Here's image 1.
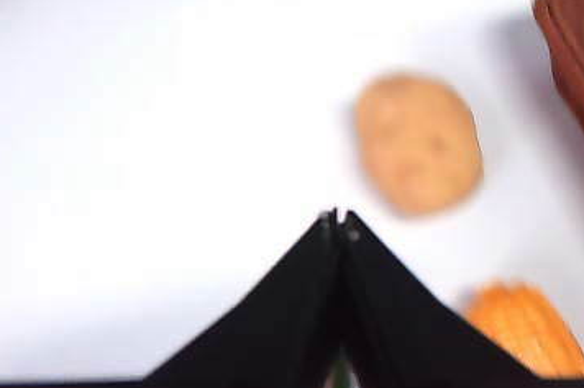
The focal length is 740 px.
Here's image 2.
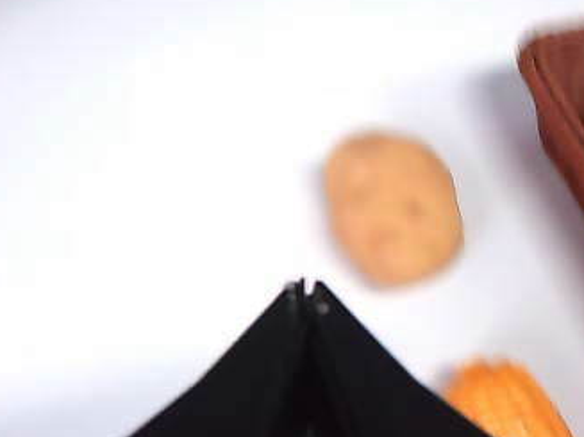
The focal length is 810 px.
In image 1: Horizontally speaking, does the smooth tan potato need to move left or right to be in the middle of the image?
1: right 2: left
2: left
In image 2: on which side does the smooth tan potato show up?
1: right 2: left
1: right
